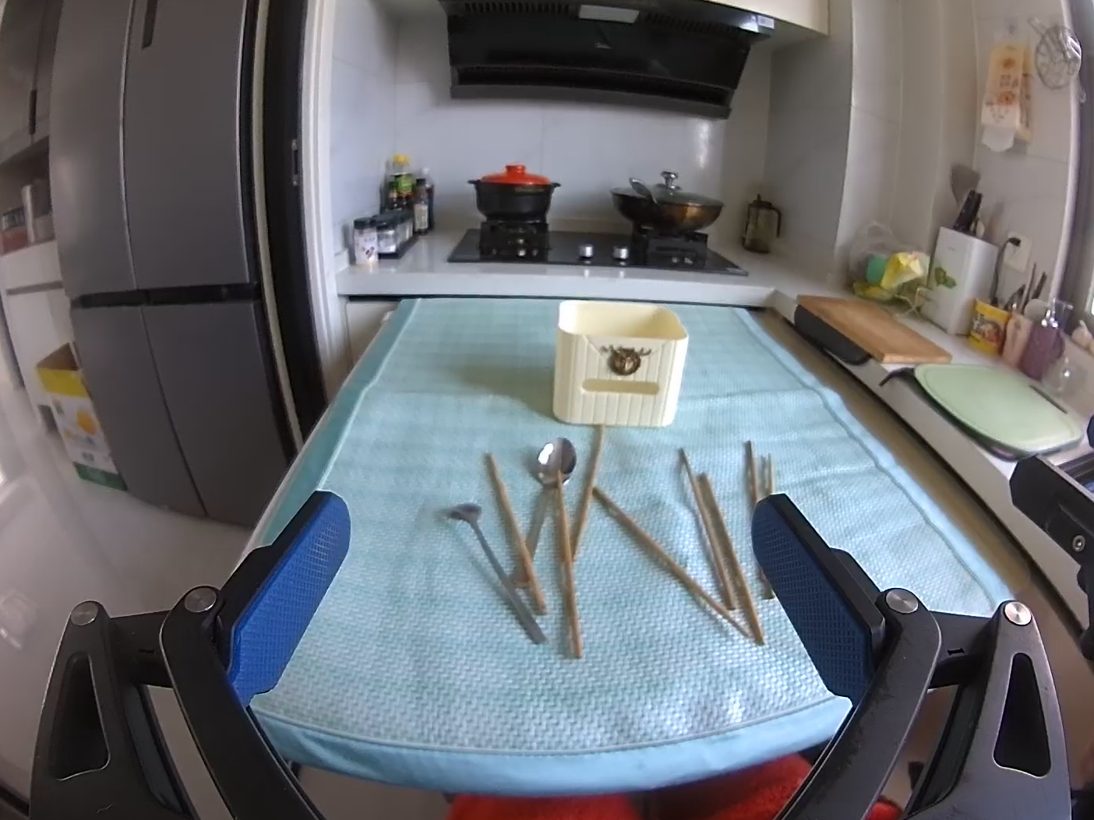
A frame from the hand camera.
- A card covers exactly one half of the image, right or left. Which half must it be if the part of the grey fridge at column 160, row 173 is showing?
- right
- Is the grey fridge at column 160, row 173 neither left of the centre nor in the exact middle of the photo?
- no
